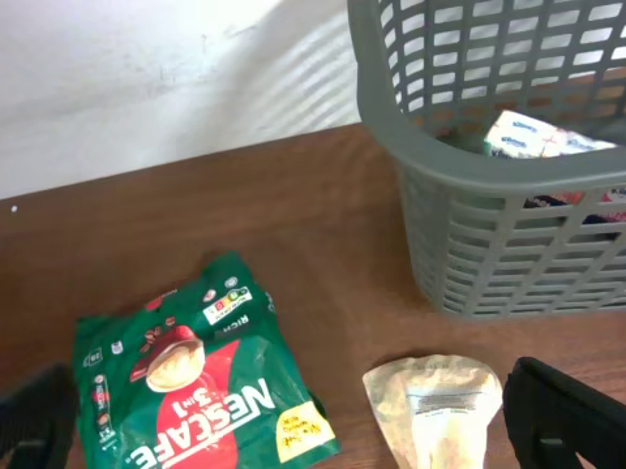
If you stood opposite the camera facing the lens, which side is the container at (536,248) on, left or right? Left.
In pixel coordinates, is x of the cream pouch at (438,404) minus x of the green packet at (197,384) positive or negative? Positive.
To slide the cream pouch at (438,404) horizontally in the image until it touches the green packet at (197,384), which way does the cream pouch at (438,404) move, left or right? Left.
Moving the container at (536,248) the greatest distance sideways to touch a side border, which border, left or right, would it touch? Left.
